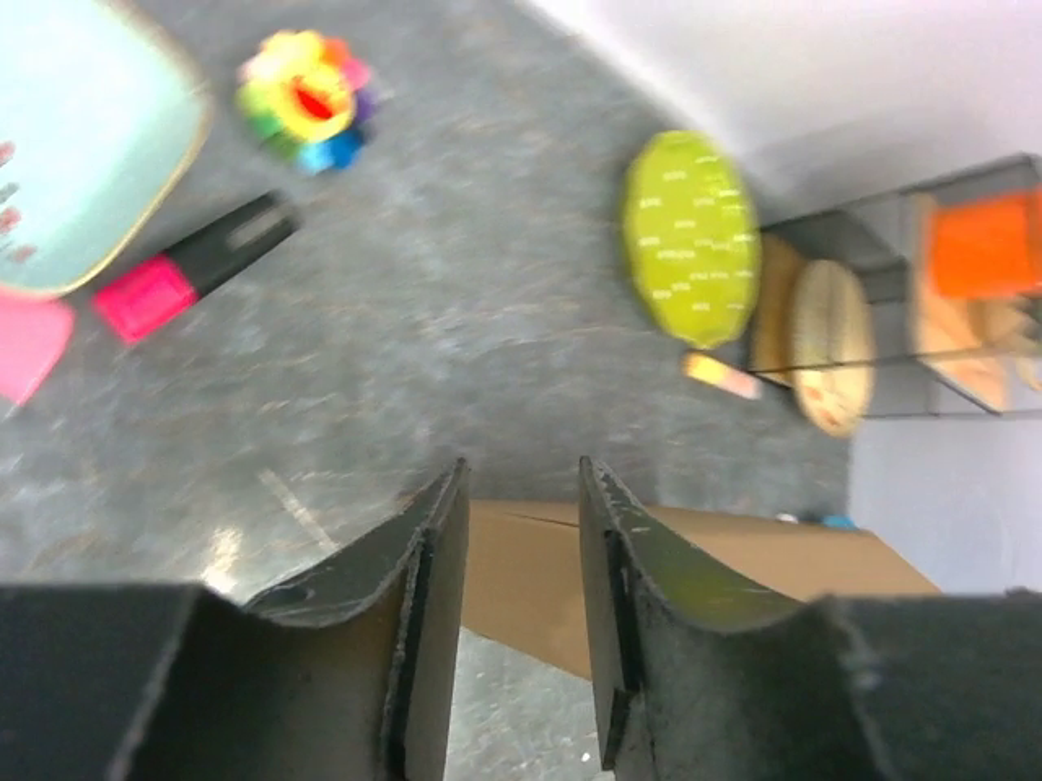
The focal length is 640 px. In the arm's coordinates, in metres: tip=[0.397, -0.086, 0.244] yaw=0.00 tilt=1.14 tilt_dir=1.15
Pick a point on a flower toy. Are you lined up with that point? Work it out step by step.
Flower toy: pixel (305, 98)
Spot straight below the gripper: (223, 463)
Offset right in the image ≈ 0.026 m
Offset up in the image ≈ 0.195 m
Image right, in the arm's axes = (cos(yaw), sin(yaw)) = (cos(0.00), sin(0.00)) = (1.000, 0.000)
Image up, in the arm's axes = (-sin(yaw), cos(yaw)) = (0.000, 1.000)
Move = offset right × image right + offset up × image up = 0.026 × (1.000, 0.000) + 0.195 × (0.000, 1.000) = (0.026, 0.195) m
Goal = tip + move = (0.397, -0.086) + (0.026, 0.195) = (0.423, 0.109) m
Distance to move = √(0.026² + 0.195²) = 0.197 m
Lined up (within 0.02 m)? 0.197 ≥ 0.02, so no
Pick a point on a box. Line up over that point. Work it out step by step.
Box: pixel (523, 593)
Spot straight below the gripper: (223, 463)
Offset right in the image ≈ 0.105 m
Offset up in the image ≈ -0.061 m
Image right, in the arm's axes = (cos(yaw), sin(yaw)) = (cos(0.00), sin(0.00)) = (1.000, 0.000)
Image up, in the arm's axes = (-sin(yaw), cos(yaw)) = (0.000, 1.000)
Move = offset right × image right + offset up × image up = 0.105 × (1.000, 0.000) + (-0.061) × (0.000, 1.000) = (0.105, -0.061) m
Goal = tip + move = (0.397, -0.086) + (0.105, -0.061) = (0.502, -0.147) m
Distance to move = √(0.105² + (-0.061)²) = 0.121 m
Lined up to begin with (within 0.02 m)? 0.121 ≥ 0.02, so no
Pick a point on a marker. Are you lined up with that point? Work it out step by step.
Marker: pixel (183, 275)
Spot straight below the gripper: (223, 463)
Offset right in the image ≈ -0.027 m
Offset up in the image ≈ 0.089 m
Image right, in the arm's axes = (cos(yaw), sin(yaw)) = (cos(0.00), sin(0.00)) = (1.000, 0.000)
Image up, in the arm's axes = (-sin(yaw), cos(yaw)) = (0.000, 1.000)
Move = offset right × image right + offset up × image up = -0.027 × (1.000, 0.000) + 0.089 × (0.000, 1.000) = (-0.027, 0.089) m
Goal = tip + move = (0.397, -0.086) + (-0.027, 0.089) = (0.370, 0.003) m
Distance to move = √((-0.027)² + 0.089²) = 0.093 m
Lined up (within 0.02 m)? 0.093 ≥ 0.02, so no
